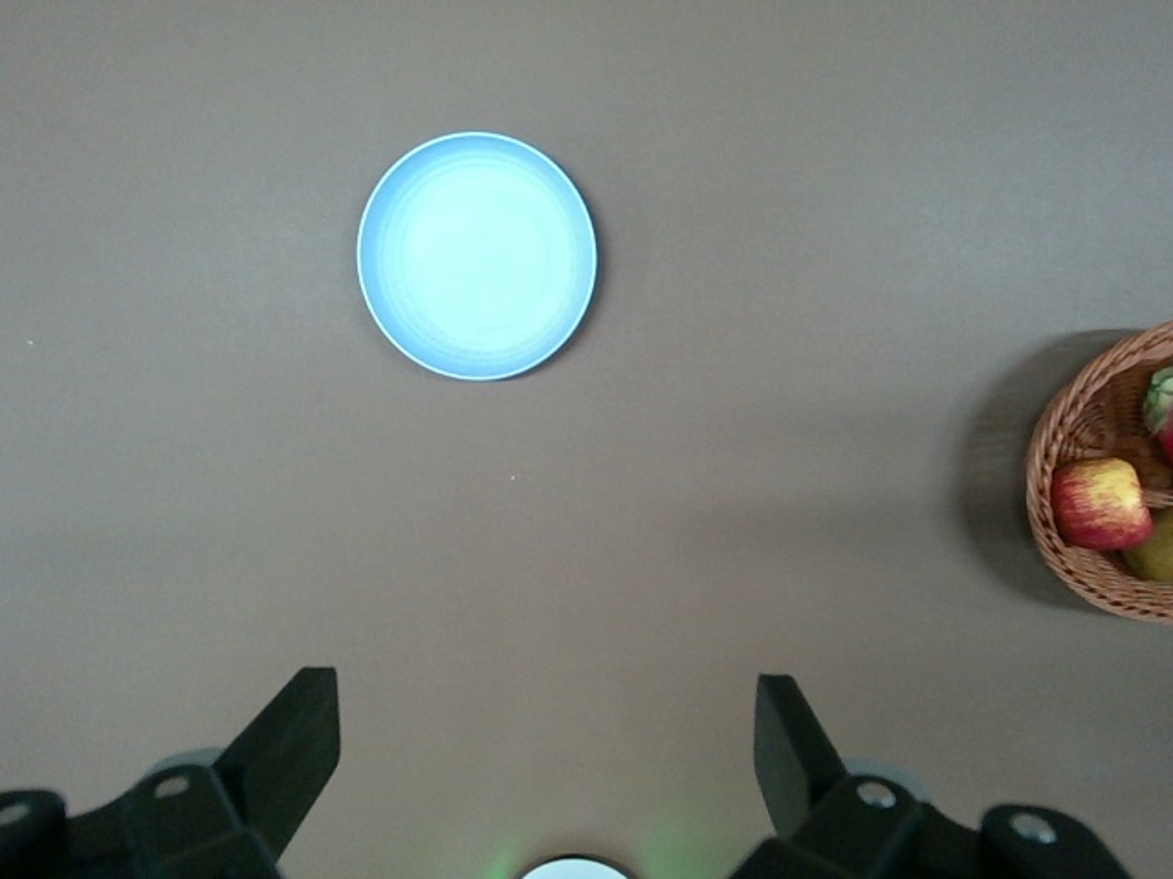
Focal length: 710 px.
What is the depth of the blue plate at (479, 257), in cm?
57.8
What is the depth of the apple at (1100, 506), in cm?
54.0
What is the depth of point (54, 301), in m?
0.632
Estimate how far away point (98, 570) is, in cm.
67.3
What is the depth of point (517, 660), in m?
0.667
